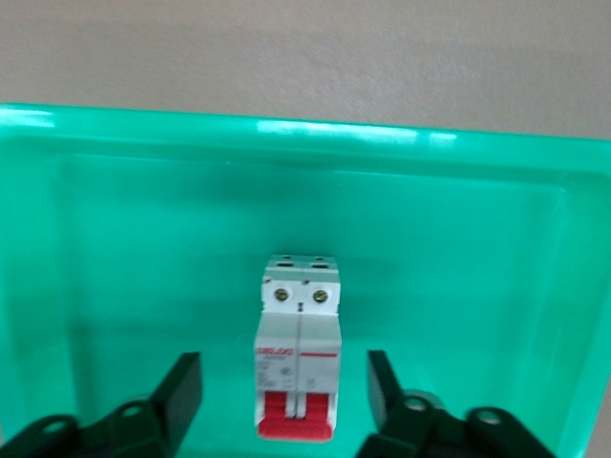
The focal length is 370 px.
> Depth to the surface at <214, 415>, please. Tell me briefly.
From the lens, the surface at <214, 415> is about 23.9 centimetres away.
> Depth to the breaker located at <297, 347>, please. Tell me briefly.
From the lens, the breaker located at <297, 347> is about 15.2 centimetres away.
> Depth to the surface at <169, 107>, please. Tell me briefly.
From the lens, the surface at <169, 107> is about 18.9 centimetres away.
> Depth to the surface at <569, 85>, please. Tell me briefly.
From the lens, the surface at <569, 85> is about 18.3 centimetres away.
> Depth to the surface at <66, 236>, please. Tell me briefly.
From the lens, the surface at <66, 236> is about 20.7 centimetres away.
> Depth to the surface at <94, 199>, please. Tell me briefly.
From the lens, the surface at <94, 199> is about 20.1 centimetres away.
